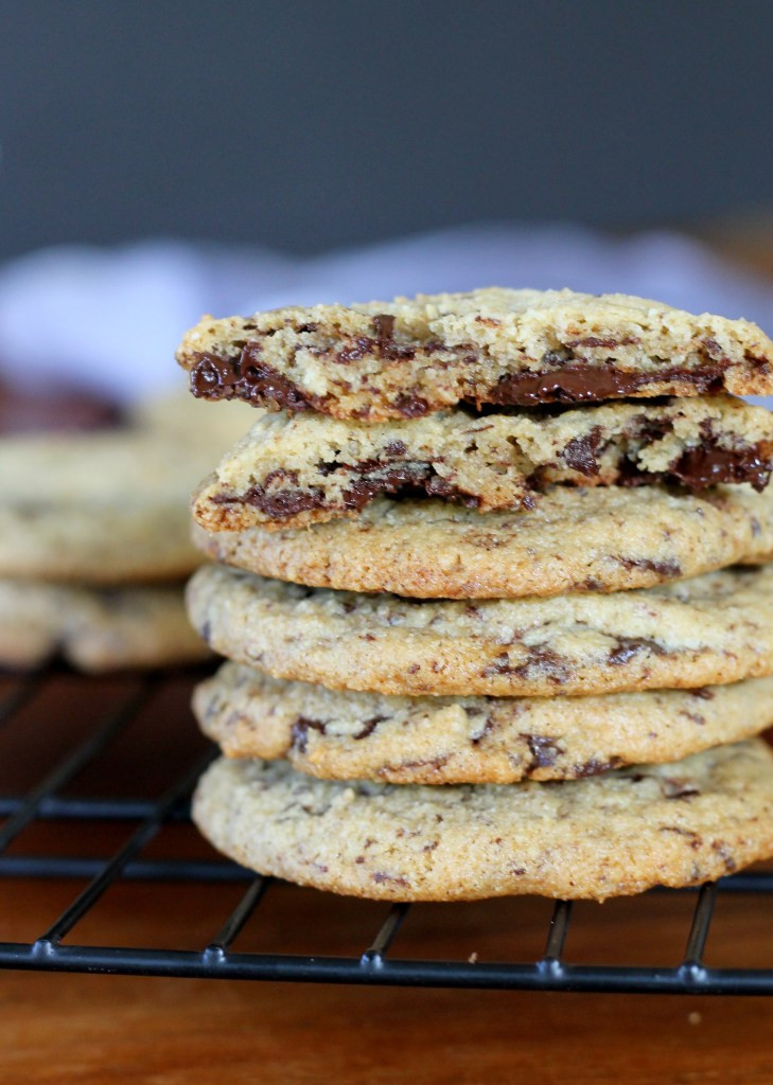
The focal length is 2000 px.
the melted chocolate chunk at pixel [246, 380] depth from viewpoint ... 0.27 m
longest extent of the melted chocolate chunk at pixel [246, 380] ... 0.02 m
